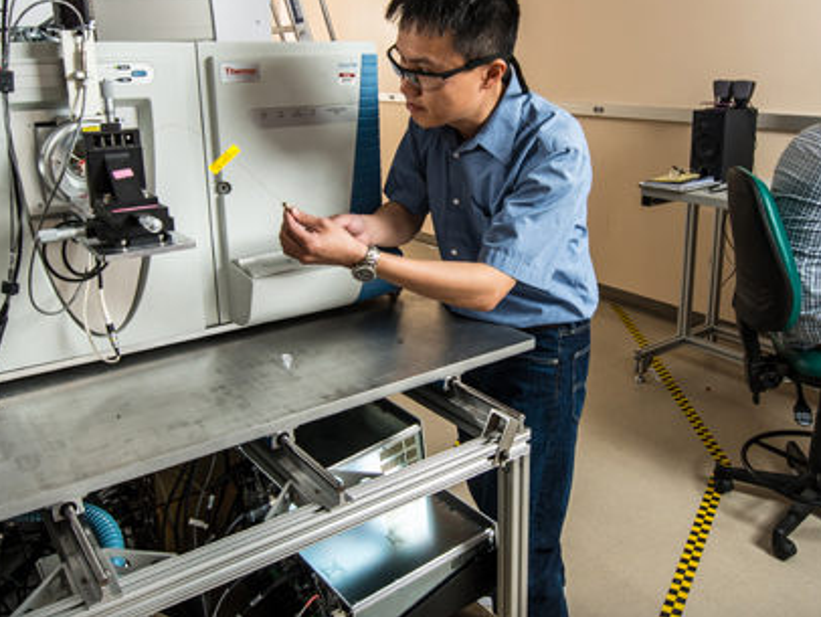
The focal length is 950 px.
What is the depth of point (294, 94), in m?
1.423
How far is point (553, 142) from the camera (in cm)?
137.5
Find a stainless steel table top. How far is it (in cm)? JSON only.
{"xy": [51, 439], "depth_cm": 123.8}
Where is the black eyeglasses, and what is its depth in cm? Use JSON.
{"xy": [433, 77], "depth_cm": 134.7}
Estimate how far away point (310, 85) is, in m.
1.438
